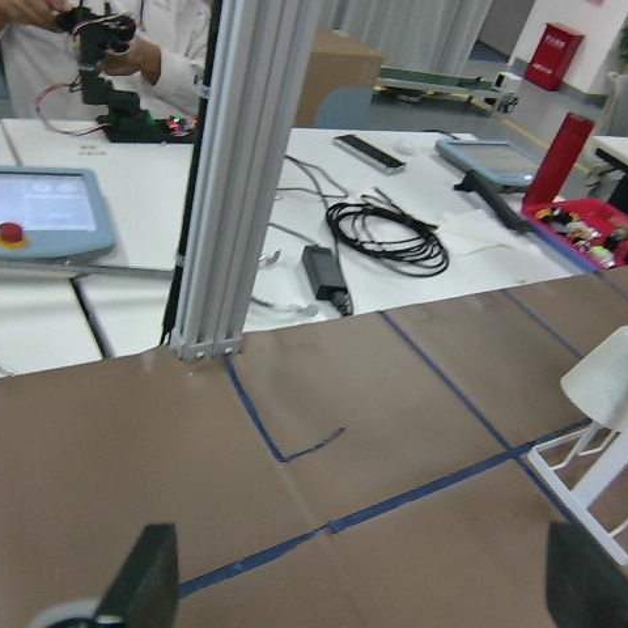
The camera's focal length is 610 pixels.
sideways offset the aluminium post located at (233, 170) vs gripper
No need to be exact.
0.08 m left, more or less.

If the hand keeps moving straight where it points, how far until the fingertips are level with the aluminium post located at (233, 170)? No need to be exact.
About 0.33 m.

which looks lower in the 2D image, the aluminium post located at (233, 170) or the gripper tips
In the 2D image, the gripper tips appear lower than the aluminium post located at (233, 170).

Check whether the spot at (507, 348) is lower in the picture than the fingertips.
No.

